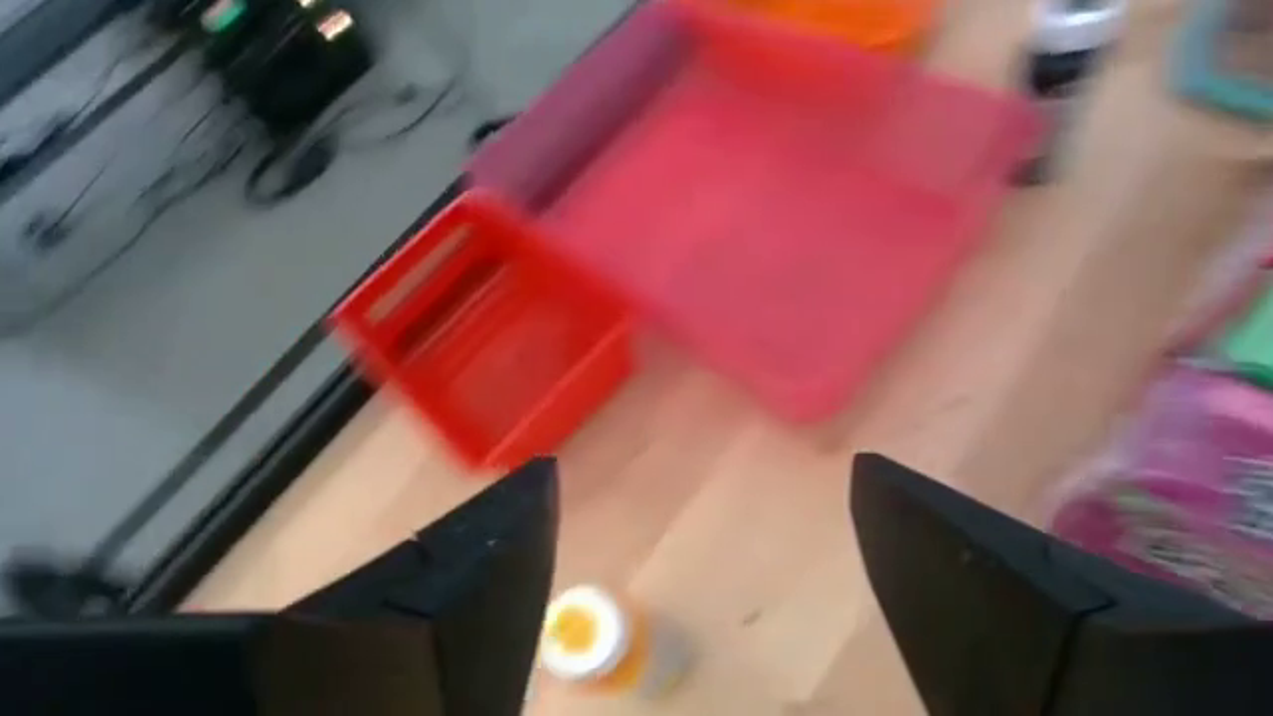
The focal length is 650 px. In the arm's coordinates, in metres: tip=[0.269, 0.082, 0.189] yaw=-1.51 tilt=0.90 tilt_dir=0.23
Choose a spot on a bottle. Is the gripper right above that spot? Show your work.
Bottle: at (611, 649)
Going straight down, the gripper lands at: (762, 639)
Offset right in the picture ≈ -0.046 m
Offset up in the picture ≈ -0.012 m
Picture right, in the arm's axes = (cos(yaw), sin(yaw)) = (cos(-1.51), sin(-1.51)) = (0.061, -0.998)
Picture up, in the arm's axes = (-sin(yaw), cos(yaw)) = (0.998, 0.061)
Move = offset right · picture right + offset up · picture up = -0.046 · (0.061, -0.998) + (-0.012) · (0.998, 0.061) = (-0.015, 0.045) m
Goal = tip + move = (0.269, 0.082) + (-0.015, 0.045) = (0.254, 0.127) m
Length of the move = √((-0.015)² + 0.045²) = 0.047 m
Lined up (within 0.02 m)? 0.047 ≥ 0.02, so no
